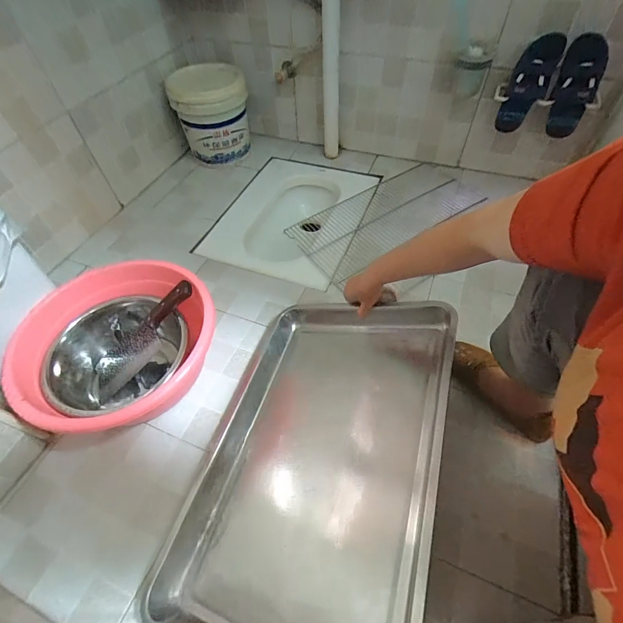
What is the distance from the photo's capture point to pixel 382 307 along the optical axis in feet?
2.247

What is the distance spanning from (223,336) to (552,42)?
1.074 meters

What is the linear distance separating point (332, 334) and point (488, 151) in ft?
2.838

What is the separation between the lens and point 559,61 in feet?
2.778

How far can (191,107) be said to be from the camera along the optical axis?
1.077 m

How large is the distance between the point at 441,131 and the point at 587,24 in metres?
0.381

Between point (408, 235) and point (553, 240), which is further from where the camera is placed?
point (408, 235)

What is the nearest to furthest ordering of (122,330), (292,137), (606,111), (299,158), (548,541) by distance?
(548,541), (122,330), (606,111), (299,158), (292,137)

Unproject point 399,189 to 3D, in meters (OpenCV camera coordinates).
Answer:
(0.287, -0.395, 1.118)

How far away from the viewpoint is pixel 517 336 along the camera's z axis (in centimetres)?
44.7

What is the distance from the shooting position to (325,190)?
1210mm

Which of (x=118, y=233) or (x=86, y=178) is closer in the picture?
(x=86, y=178)

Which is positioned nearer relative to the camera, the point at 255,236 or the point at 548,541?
the point at 548,541

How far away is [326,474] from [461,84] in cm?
106.7

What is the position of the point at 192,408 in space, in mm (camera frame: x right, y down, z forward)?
(-242, 196, 698)

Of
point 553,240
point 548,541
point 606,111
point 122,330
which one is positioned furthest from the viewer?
point 606,111

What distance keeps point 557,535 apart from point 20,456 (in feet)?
3.032

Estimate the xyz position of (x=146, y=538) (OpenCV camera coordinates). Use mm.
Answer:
(-269, 370, 561)

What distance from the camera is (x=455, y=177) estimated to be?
45.86 inches

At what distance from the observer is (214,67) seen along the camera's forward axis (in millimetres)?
1244

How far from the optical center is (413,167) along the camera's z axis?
1.199m

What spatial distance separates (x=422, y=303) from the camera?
64.6 cm

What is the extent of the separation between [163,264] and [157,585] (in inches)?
22.48
